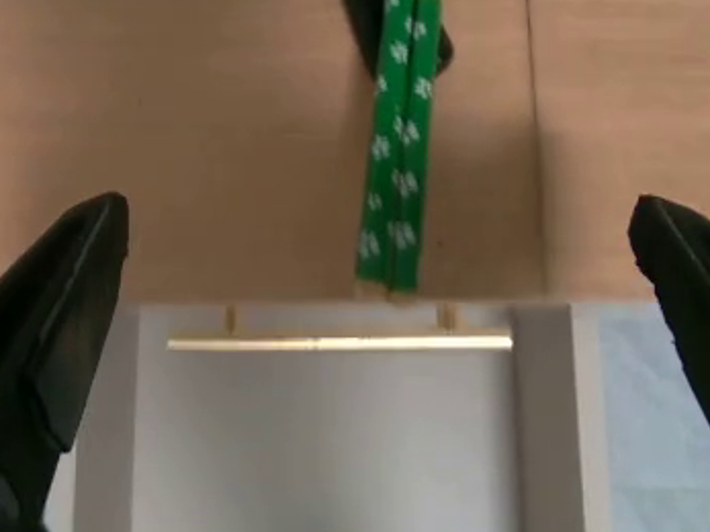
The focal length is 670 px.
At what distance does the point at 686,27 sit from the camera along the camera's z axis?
17.2 centimetres

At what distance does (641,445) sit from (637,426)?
24mm

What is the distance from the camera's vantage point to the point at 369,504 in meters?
0.564

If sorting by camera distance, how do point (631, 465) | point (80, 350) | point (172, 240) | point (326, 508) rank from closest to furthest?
point (80, 350)
point (172, 240)
point (326, 508)
point (631, 465)

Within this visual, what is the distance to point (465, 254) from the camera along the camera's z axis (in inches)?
6.44

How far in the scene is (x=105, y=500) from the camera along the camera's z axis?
1.638 ft

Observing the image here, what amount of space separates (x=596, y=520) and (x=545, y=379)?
10.7 cm

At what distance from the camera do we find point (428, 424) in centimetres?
56.8

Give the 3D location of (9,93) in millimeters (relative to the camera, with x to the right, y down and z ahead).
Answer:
(-88, -44, 164)

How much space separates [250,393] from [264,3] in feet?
1.451

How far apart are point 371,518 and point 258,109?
470mm

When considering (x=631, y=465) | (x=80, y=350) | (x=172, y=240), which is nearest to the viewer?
(x=80, y=350)

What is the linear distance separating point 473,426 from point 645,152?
0.434 metres

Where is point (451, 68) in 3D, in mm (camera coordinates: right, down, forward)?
(24, -51, 169)

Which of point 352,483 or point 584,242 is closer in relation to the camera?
point 584,242

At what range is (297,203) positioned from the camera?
0.163 meters

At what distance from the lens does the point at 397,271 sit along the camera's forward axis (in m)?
0.160

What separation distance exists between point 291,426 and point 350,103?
44.2cm

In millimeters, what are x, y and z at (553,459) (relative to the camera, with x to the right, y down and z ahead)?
(151, 147, 522)

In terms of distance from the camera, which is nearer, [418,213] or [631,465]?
[418,213]

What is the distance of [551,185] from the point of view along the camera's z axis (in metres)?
0.166

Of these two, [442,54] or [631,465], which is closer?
[442,54]

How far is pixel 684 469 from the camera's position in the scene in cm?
88.5
